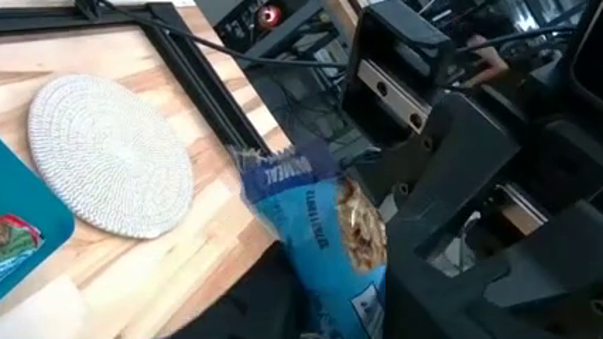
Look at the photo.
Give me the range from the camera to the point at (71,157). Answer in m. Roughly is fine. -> 0.44 metres
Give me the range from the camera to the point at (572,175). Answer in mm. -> 146 millimetres
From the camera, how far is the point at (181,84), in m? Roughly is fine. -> 0.66 metres
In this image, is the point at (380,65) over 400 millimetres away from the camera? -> no
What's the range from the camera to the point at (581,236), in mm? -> 120 millimetres
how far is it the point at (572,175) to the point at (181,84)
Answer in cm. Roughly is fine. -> 59 centimetres
